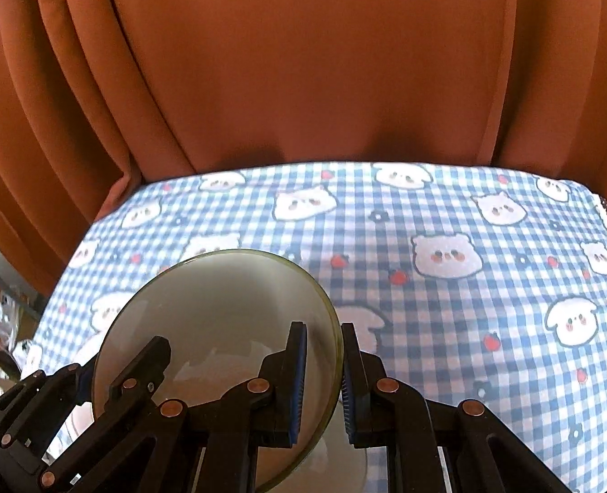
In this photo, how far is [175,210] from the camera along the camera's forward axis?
1.585 feet

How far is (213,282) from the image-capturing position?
0.492ft

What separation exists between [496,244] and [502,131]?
24.2cm

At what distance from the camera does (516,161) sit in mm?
418

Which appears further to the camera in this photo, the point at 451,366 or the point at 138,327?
the point at 451,366

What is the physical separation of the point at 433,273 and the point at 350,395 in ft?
0.956

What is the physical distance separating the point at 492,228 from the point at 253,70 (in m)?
0.446

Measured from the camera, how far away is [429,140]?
43.5 centimetres

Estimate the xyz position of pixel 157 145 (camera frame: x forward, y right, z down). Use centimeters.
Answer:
(47.7, -29.1, -20.4)

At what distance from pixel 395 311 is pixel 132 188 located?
0.591m

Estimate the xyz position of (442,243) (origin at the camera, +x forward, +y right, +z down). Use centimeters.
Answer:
(35.4, 19.2, -0.6)

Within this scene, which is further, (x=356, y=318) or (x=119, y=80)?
(x=119, y=80)

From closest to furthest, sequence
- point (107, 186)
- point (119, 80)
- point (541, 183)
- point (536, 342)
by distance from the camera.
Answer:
point (536, 342) < point (119, 80) < point (541, 183) < point (107, 186)

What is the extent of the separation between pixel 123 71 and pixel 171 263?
35.2cm

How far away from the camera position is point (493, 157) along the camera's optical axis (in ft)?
1.426

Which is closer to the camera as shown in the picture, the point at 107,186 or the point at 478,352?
the point at 478,352

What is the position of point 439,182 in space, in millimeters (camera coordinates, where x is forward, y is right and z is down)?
(440, 237, -115)

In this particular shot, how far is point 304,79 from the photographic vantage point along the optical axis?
0.381 meters

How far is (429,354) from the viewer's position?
25.8 cm

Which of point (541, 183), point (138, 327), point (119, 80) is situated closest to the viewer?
point (138, 327)

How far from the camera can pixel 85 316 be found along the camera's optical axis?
349 mm

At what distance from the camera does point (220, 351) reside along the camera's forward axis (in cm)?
14.7

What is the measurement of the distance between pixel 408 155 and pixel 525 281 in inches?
11.83
